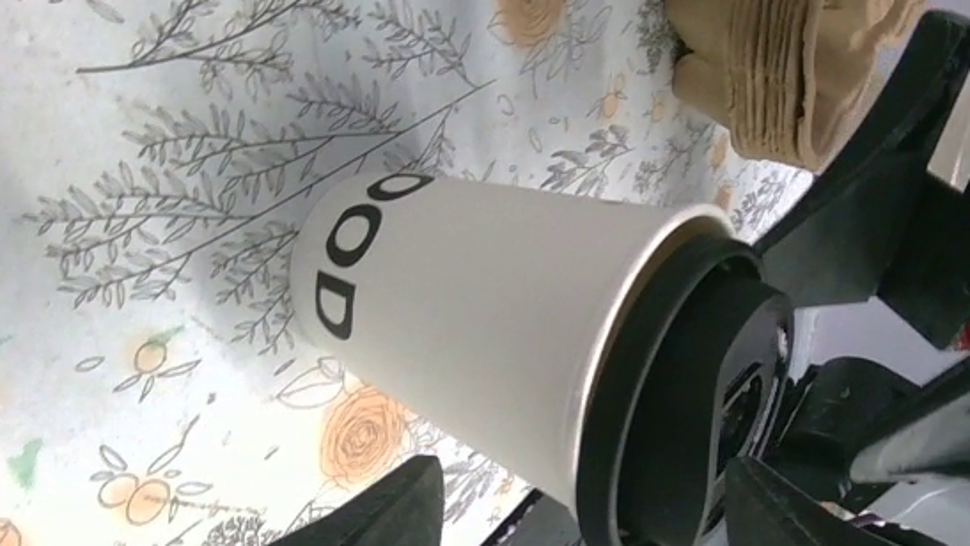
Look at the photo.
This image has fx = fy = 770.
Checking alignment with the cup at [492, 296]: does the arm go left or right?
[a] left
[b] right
[a]
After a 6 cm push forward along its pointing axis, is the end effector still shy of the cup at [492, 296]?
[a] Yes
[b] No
[b]
